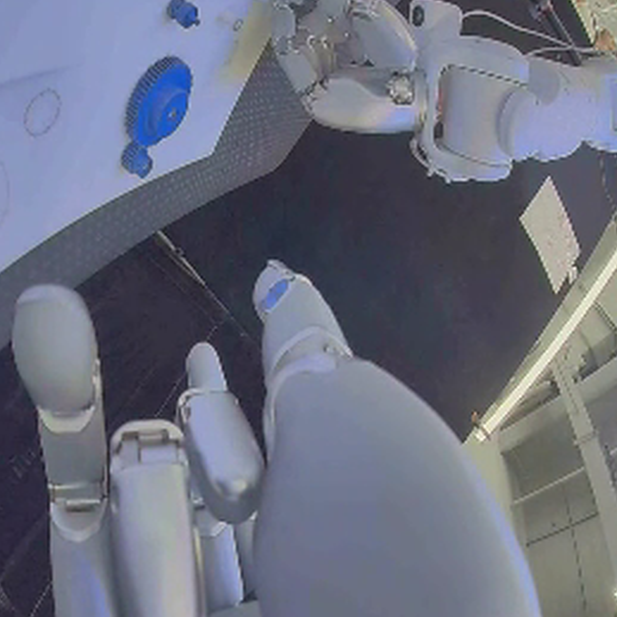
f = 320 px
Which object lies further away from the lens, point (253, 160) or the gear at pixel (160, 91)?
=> point (253, 160)
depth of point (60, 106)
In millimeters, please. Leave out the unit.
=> 144
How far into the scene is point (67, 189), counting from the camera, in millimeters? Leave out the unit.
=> 192
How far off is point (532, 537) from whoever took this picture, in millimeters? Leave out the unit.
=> 2116
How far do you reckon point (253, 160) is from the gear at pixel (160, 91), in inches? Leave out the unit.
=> 15.3
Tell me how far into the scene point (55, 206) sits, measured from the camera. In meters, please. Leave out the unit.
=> 0.189
